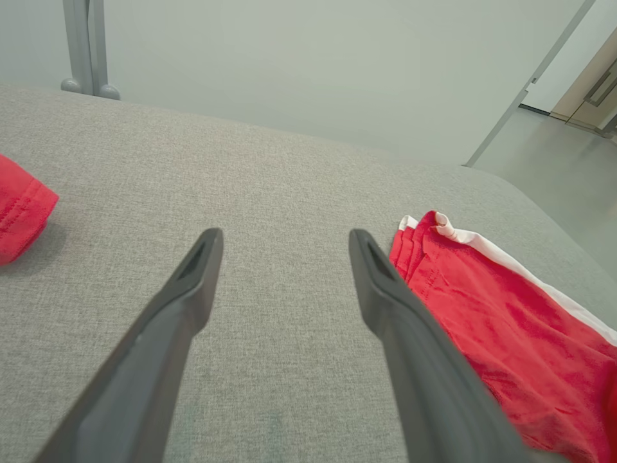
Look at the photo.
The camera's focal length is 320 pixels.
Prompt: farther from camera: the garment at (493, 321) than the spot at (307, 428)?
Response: yes

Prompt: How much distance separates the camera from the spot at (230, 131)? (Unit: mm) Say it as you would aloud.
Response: three hundred sixty-two millimetres

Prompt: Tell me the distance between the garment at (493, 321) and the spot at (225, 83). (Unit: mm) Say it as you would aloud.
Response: six hundred three millimetres

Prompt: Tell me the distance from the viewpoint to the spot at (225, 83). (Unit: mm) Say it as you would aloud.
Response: six hundred eighteen millimetres

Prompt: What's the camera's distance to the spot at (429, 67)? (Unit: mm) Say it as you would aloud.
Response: six hundred seventy-two millimetres

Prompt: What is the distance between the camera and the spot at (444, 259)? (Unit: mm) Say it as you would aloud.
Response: two hundred eighty-three millimetres

